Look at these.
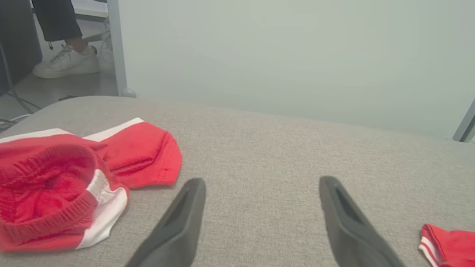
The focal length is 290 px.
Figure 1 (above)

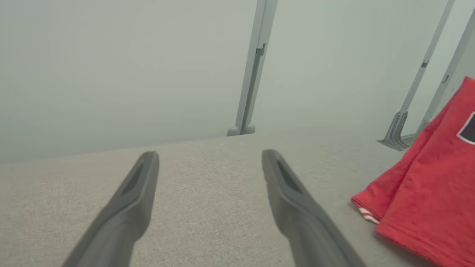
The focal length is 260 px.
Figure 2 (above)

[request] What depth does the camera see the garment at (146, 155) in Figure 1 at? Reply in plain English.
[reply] Around 31.7 cm.
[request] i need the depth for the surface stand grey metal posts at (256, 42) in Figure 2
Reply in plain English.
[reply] 77.9 cm, roughly.
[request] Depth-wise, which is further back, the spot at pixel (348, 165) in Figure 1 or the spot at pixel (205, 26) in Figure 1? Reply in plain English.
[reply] The spot at pixel (205, 26) in Figure 1 sits farther back.
